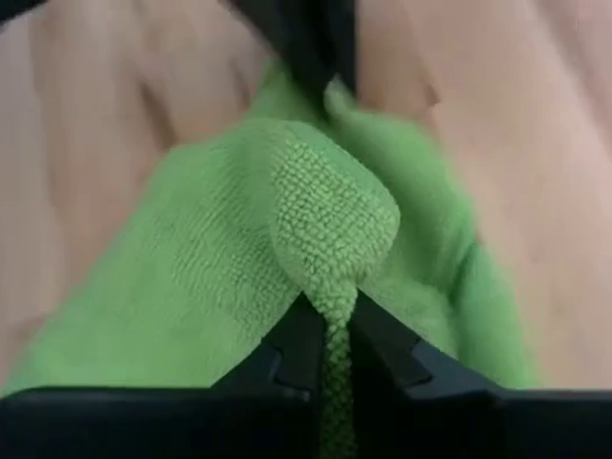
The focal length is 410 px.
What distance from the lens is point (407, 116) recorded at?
0.16 m

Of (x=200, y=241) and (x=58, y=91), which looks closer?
(x=200, y=241)

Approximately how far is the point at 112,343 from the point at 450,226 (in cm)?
12.8

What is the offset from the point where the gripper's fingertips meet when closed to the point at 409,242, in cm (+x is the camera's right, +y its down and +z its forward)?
(2.9, -1.5, 3.4)

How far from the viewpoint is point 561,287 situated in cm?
13.7

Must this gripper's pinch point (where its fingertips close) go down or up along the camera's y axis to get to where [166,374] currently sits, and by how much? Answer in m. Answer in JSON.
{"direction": "down", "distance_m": 0.030}

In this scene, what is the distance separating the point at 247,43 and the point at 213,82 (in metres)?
0.02

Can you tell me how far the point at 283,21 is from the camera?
0.13 m

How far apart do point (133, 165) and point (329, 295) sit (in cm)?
12.2

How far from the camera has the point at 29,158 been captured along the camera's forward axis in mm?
189

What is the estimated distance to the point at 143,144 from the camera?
0.18 meters

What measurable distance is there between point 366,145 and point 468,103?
0.04 metres

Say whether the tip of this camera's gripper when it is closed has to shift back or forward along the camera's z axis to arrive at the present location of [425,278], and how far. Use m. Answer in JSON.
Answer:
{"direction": "forward", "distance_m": 0.031}

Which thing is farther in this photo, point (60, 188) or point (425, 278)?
point (60, 188)

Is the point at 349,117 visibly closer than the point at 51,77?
Yes

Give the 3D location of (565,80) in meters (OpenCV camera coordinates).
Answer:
(0.093, -0.053, 0.149)

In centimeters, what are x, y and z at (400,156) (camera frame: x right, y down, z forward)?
(3.4, -2.6, 15.0)

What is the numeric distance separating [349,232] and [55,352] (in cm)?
12.6

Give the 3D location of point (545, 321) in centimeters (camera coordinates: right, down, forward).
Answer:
(7.8, 3.0, 13.6)

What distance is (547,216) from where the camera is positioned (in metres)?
0.14

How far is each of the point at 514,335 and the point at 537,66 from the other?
0.10 m

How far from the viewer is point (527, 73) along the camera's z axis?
0.15m

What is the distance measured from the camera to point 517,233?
143mm

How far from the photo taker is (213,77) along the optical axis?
6.99 inches

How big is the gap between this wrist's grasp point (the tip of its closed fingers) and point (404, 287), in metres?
0.04
